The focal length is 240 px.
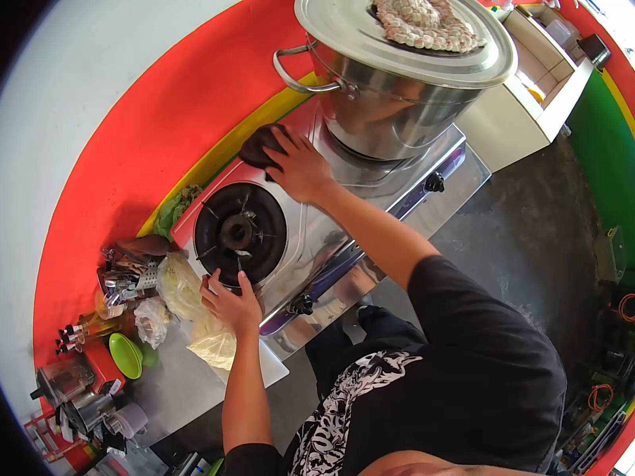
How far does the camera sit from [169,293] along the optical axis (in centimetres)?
53.9

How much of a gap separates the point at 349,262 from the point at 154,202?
52.5 centimetres

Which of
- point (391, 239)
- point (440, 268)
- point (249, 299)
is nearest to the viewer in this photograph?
point (440, 268)

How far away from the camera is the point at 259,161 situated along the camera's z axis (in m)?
0.502

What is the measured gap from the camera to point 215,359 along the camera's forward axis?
503mm

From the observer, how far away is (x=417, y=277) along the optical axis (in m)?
0.340

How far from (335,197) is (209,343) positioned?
1.427 feet

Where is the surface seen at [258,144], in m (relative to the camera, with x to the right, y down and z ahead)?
(-0.137, -0.209, 0.510)

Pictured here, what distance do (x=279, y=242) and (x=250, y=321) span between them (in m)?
0.174

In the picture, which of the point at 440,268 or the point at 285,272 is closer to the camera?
the point at 440,268

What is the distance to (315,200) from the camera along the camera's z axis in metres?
0.449

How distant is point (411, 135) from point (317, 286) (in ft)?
1.220

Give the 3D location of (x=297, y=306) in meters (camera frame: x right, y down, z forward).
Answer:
(-0.046, 0.152, 0.528)

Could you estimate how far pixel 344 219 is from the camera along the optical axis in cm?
42.4

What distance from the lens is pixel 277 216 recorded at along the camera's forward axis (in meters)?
0.506

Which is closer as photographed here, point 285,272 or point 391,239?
point 391,239

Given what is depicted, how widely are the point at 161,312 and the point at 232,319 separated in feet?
1.101

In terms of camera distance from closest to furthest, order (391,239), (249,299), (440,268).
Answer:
(440,268)
(391,239)
(249,299)

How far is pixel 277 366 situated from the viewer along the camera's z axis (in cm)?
58.6

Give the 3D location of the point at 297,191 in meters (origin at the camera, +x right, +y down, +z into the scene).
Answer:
(-0.039, -0.090, 0.465)

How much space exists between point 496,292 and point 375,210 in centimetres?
139.5

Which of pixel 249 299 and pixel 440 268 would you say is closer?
pixel 440 268

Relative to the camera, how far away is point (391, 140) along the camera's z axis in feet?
1.468
